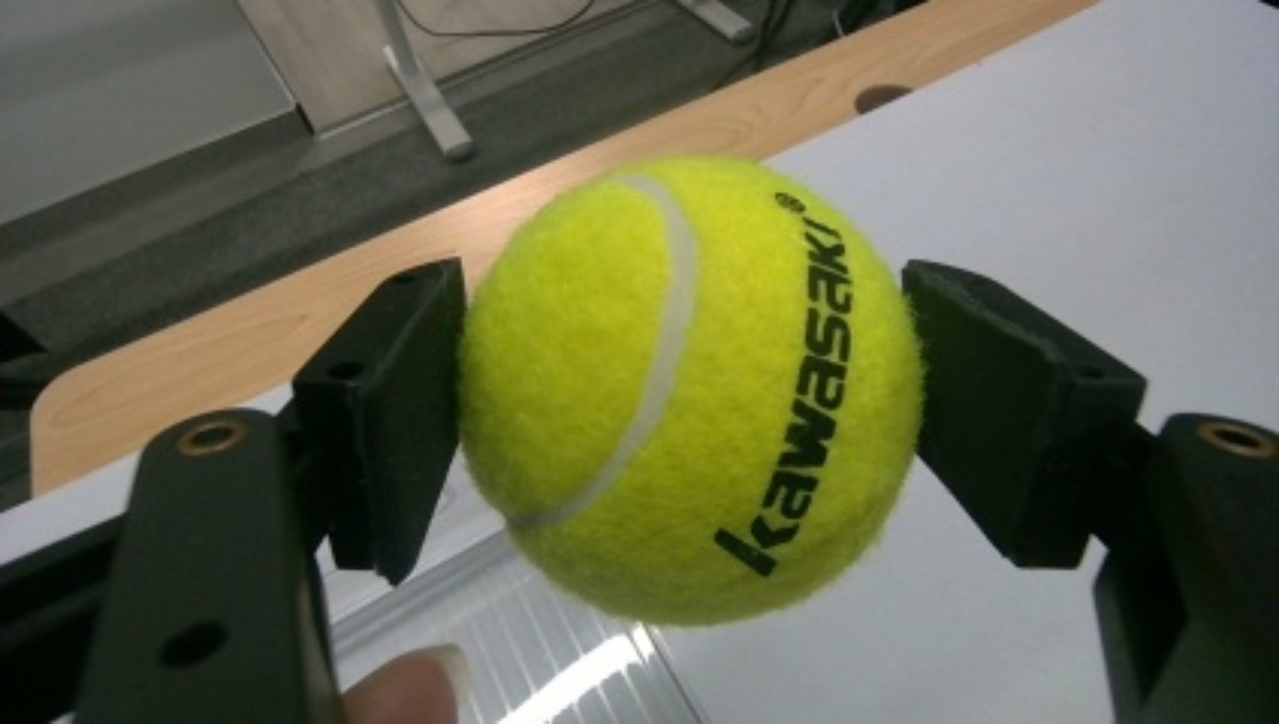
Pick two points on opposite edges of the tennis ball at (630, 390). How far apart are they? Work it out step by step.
True span ≈ 6.8 cm
Edges: (460, 390), (918, 390)
Apparent span = 918 − 460 = 458 px
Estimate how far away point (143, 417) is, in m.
0.350
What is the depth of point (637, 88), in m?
1.686
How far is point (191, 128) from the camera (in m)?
1.583
